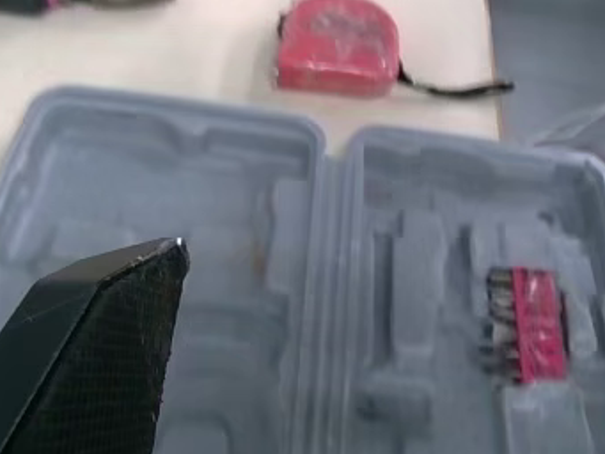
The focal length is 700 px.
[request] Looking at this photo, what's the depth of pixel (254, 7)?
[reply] The depth is 372 millimeters.
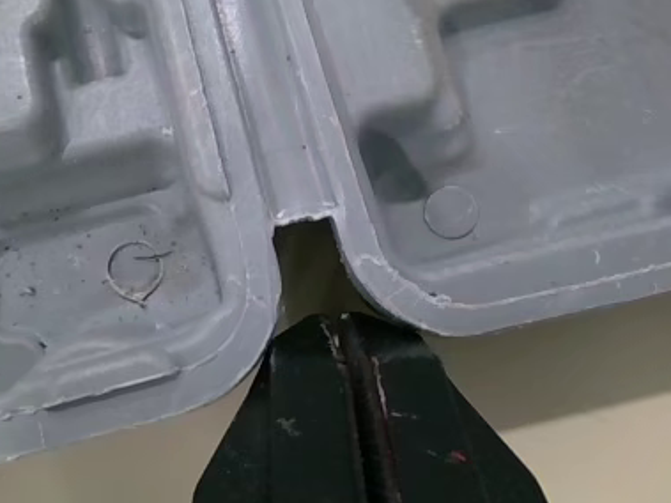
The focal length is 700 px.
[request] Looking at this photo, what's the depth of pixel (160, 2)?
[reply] The depth is 96 millimeters.
